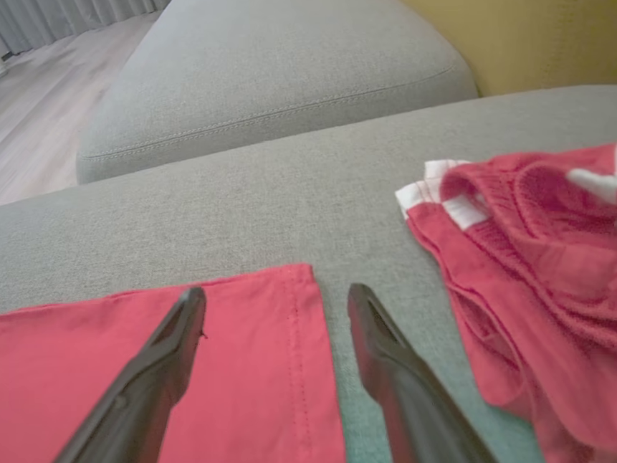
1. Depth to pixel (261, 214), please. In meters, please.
0.221
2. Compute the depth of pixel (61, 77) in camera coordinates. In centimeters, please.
210.7
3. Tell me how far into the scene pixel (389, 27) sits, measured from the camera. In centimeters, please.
52.4
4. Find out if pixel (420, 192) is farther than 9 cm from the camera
yes
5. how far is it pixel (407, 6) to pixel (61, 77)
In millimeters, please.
2330
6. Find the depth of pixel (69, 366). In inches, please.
5.9
